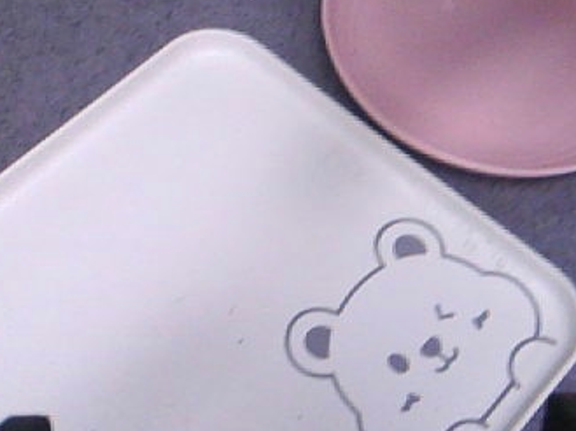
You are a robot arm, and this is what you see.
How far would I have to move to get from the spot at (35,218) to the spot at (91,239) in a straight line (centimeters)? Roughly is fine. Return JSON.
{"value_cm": 3}
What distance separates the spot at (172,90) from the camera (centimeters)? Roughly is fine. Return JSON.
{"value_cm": 48}
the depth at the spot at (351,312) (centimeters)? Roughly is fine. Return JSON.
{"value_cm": 42}
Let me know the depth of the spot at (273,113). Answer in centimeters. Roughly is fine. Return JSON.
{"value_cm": 47}
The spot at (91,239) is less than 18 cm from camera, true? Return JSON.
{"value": false}
